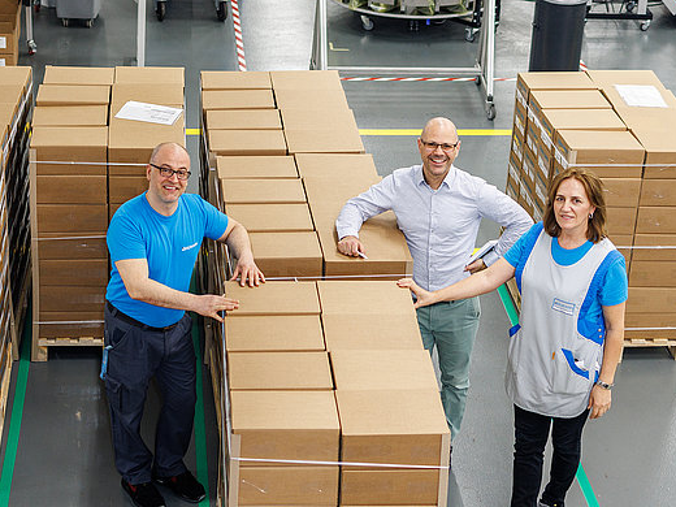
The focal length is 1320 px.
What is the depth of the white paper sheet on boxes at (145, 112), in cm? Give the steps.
Edge pixels: (119, 109), (180, 117)
True span ≈ 35.8 cm
Apparent span = sqrt((180 - 119)^2 + (117 - 109)^2) = 62 px
Depth = focal length * true span / apparent span = 1320 * 35.8 / 62 = 762.2 cm
